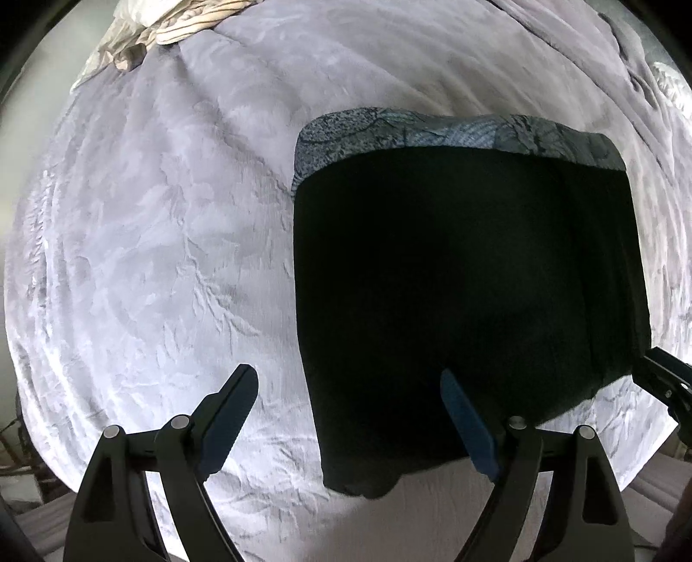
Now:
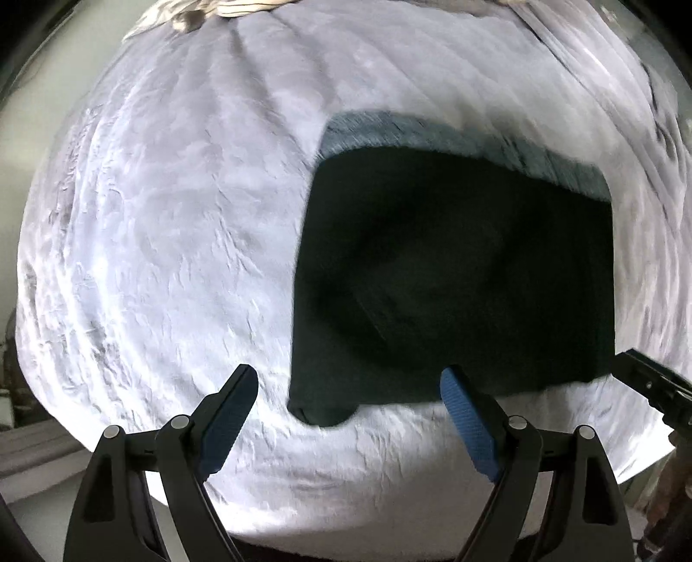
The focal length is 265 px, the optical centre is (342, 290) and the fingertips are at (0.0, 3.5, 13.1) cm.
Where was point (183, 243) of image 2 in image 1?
[162, 309]
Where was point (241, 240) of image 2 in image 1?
[225, 295]
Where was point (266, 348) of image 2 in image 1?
[283, 415]
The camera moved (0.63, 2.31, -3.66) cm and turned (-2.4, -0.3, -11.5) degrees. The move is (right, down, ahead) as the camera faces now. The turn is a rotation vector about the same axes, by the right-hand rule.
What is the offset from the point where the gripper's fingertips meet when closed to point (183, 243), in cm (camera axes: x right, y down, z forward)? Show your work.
Match in image 1: (162, 309)
Lens distortion: too large to triangulate
Depth ≈ 21.2 cm
Right of the camera ≈ -14.8 cm
Down from the camera ≈ -4.4 cm
From the fingertips = (right, down, depth) - fingertips = (-14.8, -4.4, 21.2) - (0.0, 3.5, 13.1) = (-14.8, -7.9, 8.1) cm
Would the fingertips close on that exact spot? no
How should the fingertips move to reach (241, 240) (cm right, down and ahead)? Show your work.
Match in image 1: (225, 295)
Lens distortion: too large to triangulate
Depth ≈ 21.0 cm
Right of the camera ≈ -8.5 cm
Down from the camera ≈ -4.3 cm
From the fingertips = (right, down, depth) - fingertips = (-8.5, -4.3, 21.0) - (0.0, 3.5, 13.1) = (-8.5, -7.8, 7.9) cm
Would the fingertips close on that exact spot? no
